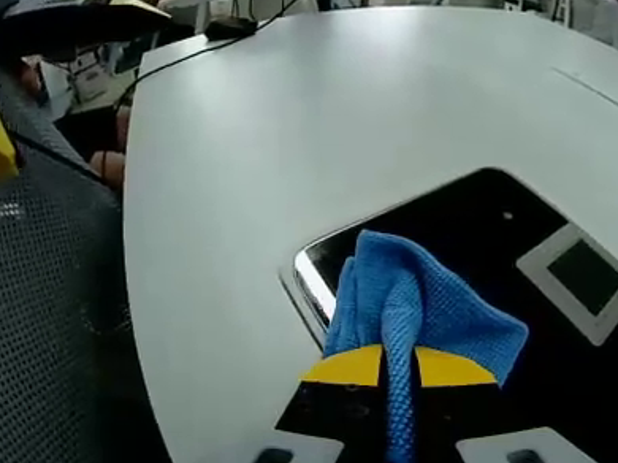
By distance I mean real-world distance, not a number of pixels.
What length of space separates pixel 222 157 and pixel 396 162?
5.10 inches

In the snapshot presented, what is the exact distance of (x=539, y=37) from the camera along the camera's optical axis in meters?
0.519

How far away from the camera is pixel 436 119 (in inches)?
10.14

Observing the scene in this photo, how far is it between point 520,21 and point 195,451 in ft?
3.455

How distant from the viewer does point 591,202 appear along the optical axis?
17.2 cm

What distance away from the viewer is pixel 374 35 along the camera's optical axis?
17.97 inches

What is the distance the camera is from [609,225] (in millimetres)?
156

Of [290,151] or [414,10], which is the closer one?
[290,151]

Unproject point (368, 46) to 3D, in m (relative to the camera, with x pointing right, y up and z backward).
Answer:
(0.075, 0.260, -0.412)

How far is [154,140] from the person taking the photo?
275 millimetres

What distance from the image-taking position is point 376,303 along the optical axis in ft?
0.419

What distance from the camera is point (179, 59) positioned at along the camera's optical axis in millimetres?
440

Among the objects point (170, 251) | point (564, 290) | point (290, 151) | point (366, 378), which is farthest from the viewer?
point (290, 151)

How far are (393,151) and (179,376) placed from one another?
198mm

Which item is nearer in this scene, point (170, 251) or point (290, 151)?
point (170, 251)

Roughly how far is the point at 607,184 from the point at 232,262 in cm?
27.9

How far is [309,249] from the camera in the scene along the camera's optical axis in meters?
0.170

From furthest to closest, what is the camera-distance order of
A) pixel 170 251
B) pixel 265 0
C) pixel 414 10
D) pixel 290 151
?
pixel 265 0, pixel 414 10, pixel 290 151, pixel 170 251

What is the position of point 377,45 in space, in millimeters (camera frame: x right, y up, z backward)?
(90, 267, -415)

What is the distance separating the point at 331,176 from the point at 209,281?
4.05 inches

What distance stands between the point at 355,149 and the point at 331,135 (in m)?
0.028

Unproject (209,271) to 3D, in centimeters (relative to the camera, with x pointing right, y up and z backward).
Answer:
(-5.3, -2.2, -17.2)

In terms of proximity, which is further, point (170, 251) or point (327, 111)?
point (327, 111)
